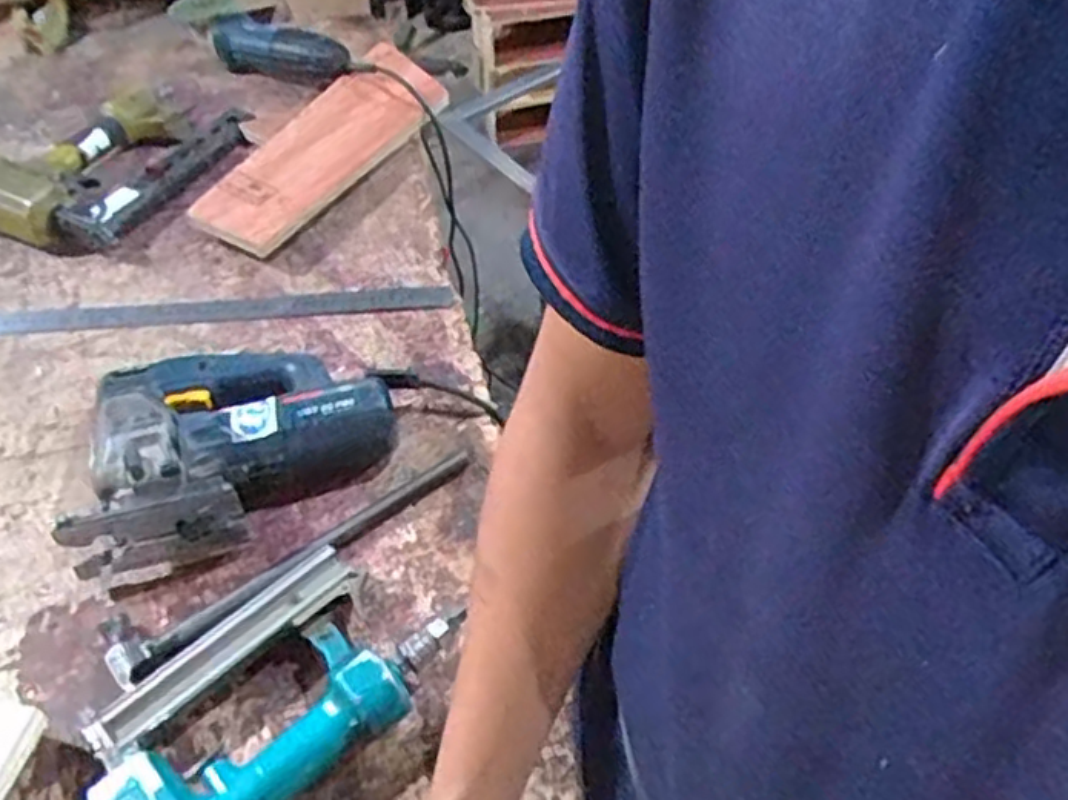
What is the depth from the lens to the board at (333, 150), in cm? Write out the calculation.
Edges: (219, 240), (420, 69)
Real size parallel to the image plane ~ 30.3 cm
Apparent size = sqrt((420 - 219)**2 + (240 - 69)**2) = 264 px
Focal length ~ 880 px
Depth = focal length * real size / apparent size = 880 * 30.3 / 264 = 101.0 cm
